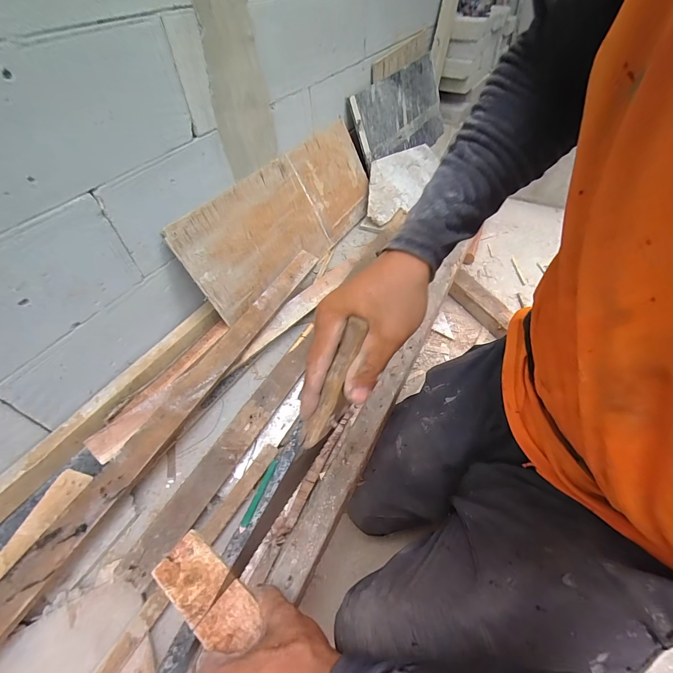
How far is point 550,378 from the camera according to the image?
31.6cm

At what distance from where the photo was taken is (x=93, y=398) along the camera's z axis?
718mm

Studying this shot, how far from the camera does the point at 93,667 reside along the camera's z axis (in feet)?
1.597

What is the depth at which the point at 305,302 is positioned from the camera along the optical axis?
3.036ft

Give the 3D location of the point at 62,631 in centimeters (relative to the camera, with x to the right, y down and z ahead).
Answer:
(-42.4, 45.6, 51.6)

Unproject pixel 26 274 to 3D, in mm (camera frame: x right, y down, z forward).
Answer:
(-517, -103, 556)

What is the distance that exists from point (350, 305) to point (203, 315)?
2.354ft

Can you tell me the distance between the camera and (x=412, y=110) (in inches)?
55.43

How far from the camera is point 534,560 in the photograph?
314 millimetres

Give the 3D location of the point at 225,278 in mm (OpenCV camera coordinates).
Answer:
(-281, -146, 846)

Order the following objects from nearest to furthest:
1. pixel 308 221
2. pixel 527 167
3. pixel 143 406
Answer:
pixel 527 167
pixel 143 406
pixel 308 221

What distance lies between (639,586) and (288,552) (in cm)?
33.8

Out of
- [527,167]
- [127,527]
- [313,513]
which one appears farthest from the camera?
[127,527]

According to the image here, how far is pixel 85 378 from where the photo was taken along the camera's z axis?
700mm

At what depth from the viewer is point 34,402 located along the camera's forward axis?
635 millimetres

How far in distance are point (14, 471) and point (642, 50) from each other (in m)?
0.960

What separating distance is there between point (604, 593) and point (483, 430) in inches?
7.53

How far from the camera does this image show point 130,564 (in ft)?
1.748

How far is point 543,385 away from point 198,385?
0.628m

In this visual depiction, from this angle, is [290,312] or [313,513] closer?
[313,513]

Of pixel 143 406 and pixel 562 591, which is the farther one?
pixel 143 406

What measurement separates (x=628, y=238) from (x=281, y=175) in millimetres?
928

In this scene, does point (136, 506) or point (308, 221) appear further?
point (308, 221)
